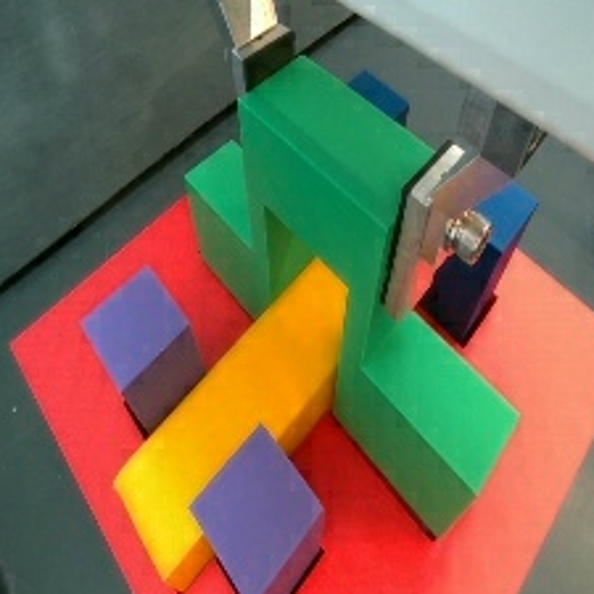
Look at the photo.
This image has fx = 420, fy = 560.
Operator: Pixel <339, 291> and pixel <106, 120>: which of them is farther from the lens? Reply in plain English.
Robot: Pixel <106, 120> is deeper.
Operator: Camera distance of pixel <452, 297>, in meters? Reply in plain English.
Robot: Roughly 0.195 metres from the viewpoint.
Operator: Out of pixel <357, 48> and pixel <77, 297>, which is closer in? Reply in plain English.
Robot: It looks like pixel <77, 297> is nearer.
